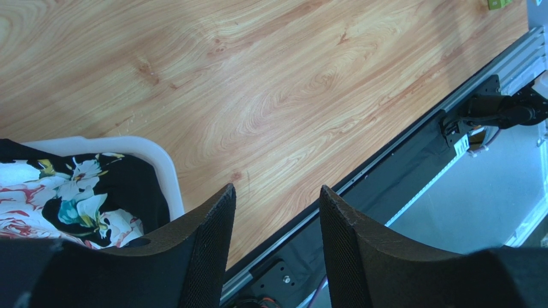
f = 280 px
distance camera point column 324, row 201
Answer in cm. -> 13 cm
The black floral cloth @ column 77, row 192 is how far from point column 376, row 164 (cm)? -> 45 cm
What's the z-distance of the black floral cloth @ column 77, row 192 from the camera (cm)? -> 18 cm
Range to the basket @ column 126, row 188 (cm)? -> 20 cm
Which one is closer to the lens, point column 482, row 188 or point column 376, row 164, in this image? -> Point column 376, row 164
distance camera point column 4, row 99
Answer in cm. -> 27 cm
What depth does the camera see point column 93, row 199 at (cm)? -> 19 cm
